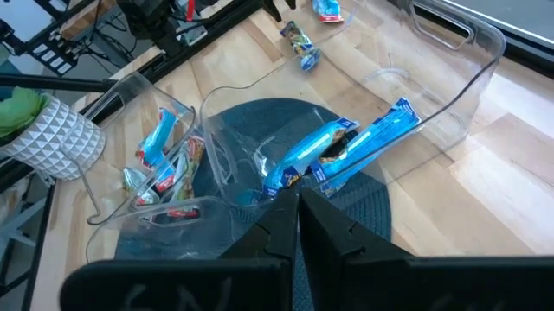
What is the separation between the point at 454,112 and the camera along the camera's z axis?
0.994 feet

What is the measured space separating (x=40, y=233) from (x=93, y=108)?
0.828 ft

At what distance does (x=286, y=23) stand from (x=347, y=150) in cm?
31.6

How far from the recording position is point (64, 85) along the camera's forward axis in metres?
0.564

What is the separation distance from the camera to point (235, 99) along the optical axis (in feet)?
1.572

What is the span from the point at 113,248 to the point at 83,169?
8.82 inches

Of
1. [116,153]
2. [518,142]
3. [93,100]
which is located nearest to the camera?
[518,142]

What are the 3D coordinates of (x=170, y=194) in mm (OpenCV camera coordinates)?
(-137, 53, 371)

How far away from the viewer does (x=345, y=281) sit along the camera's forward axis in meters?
0.060

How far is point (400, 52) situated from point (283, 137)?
0.648ft

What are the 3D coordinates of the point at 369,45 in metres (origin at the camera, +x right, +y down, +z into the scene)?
(0.139, -0.161, 0.414)

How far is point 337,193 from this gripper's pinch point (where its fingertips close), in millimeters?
208

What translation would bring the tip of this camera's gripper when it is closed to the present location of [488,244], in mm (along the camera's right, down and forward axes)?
(167, 56, 122)

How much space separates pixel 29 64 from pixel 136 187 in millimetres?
1582

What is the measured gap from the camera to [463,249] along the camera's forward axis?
0.778ft

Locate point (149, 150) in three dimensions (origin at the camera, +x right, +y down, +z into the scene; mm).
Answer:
(-192, -5, 429)

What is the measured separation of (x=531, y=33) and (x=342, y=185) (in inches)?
10.28

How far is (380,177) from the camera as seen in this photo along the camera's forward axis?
0.980ft

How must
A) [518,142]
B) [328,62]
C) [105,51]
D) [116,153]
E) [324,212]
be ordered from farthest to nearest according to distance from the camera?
[105,51] → [116,153] → [328,62] → [518,142] → [324,212]

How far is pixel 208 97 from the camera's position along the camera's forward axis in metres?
0.517

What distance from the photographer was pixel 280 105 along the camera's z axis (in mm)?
423

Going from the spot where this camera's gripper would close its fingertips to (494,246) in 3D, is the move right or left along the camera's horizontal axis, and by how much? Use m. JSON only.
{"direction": "right", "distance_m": 0.170}

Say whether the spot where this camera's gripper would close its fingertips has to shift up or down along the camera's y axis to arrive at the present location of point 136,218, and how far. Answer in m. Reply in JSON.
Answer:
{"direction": "down", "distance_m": 0.049}

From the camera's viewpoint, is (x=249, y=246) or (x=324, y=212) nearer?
(x=249, y=246)

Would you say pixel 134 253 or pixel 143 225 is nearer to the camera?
pixel 143 225

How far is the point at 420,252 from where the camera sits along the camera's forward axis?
0.819ft

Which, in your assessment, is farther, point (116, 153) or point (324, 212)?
point (116, 153)
